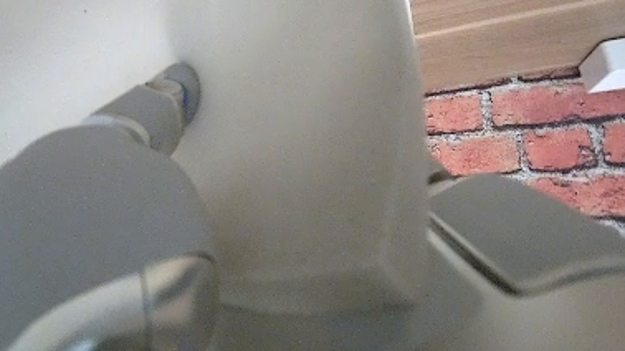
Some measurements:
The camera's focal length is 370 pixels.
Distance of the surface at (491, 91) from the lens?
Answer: About 27.1 in
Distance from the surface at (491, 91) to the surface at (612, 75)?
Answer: About 5.7 in
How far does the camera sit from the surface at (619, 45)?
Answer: About 23.1 in
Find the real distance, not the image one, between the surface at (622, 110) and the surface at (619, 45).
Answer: About 4.3 in
